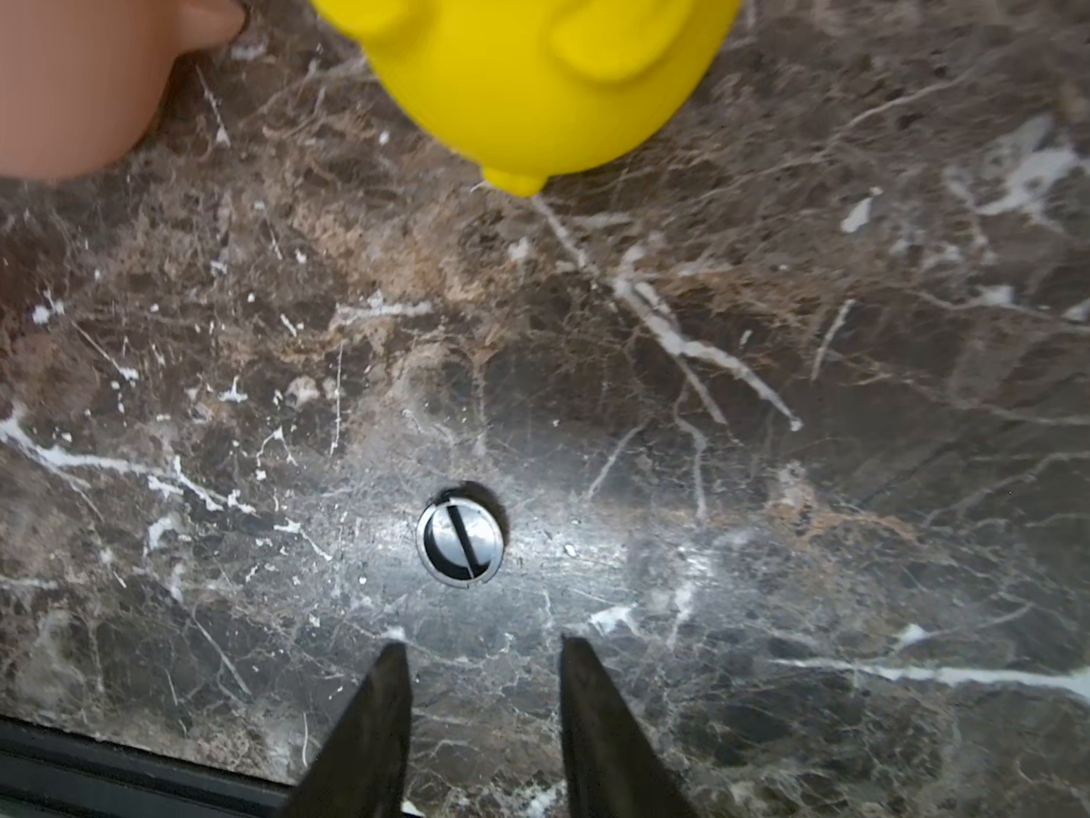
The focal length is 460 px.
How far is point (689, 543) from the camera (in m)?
0.179
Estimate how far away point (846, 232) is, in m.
0.155
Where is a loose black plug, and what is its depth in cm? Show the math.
Location: (460, 534)
Edges: (416, 549), (507, 521)
Size in pixels = sqrt((507 - 416)^2 + (549 - 521)^2) = 95 px
Physical size: about 4.0 cm
Distance = focal length * physical size / size in pixels = 460 * 4.0 / 95 = 19.4 cm
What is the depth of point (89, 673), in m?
0.254
